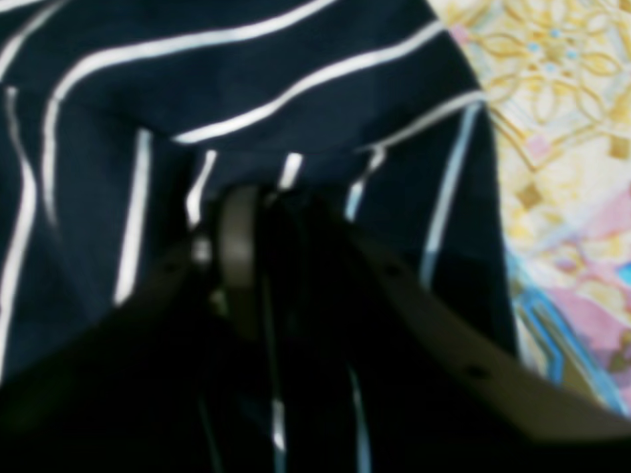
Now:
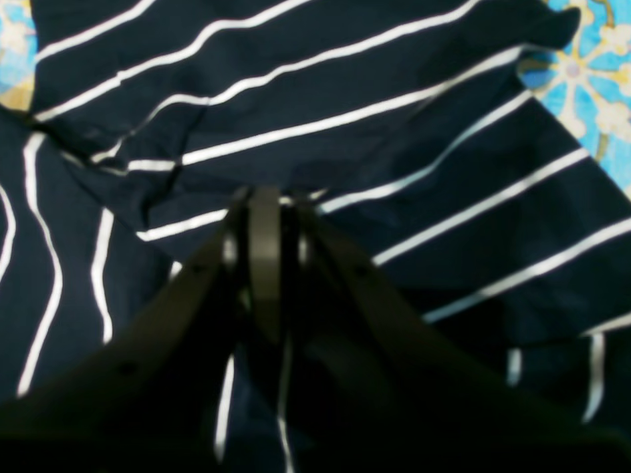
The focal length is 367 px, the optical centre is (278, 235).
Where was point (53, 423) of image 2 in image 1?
on the gripper
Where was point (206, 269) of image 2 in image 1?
on the gripper
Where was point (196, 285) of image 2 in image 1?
on the gripper
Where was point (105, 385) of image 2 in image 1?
on the gripper
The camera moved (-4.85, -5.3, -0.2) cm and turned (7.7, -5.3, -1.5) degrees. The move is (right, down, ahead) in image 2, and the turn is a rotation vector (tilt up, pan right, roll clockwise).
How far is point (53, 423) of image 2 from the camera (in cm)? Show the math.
In image 1: it moves with the camera, so can't triangulate
Depth by eye ≈ 4.8 cm
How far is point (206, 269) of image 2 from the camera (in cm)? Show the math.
In image 1: it moves with the camera, so can't triangulate
Depth by eye ≈ 8.4 cm
